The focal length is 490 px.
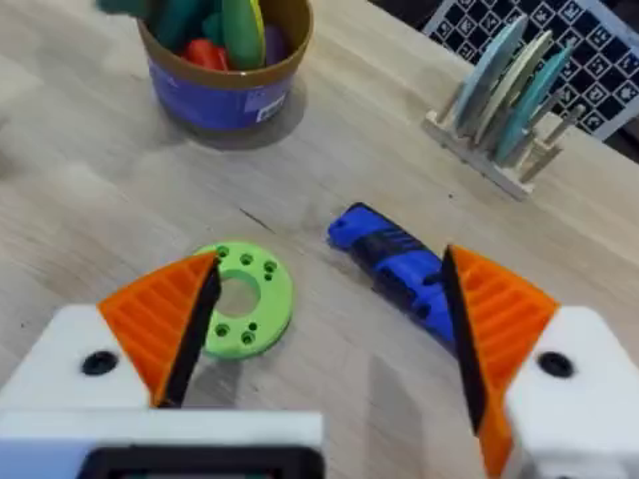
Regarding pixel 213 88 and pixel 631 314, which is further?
pixel 631 314

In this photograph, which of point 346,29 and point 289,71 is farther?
point 346,29

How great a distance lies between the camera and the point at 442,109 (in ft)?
1.573

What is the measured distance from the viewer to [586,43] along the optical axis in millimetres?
1290

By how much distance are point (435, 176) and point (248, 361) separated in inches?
10.00

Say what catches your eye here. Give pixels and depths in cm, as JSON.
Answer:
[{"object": "blue screwdriver", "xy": [396, 260], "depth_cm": 38.7}, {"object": "bright-green disc", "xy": [237, 300], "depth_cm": 37.6}]

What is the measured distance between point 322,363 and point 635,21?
2673mm

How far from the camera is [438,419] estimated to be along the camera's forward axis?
37.7 centimetres

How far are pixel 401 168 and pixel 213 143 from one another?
179 mm

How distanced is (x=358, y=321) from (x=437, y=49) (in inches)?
13.55

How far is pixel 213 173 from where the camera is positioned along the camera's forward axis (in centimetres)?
42.3

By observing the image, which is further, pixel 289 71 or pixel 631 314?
pixel 631 314

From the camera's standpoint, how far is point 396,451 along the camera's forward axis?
14.16 inches

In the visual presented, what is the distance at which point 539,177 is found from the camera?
1.666 feet

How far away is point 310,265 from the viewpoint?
40.7 cm

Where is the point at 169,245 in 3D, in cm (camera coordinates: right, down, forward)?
(-11.9, 0.5, 38.6)

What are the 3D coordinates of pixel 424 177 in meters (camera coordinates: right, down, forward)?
(0.101, -0.060, 0.474)

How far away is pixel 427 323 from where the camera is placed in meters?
0.391
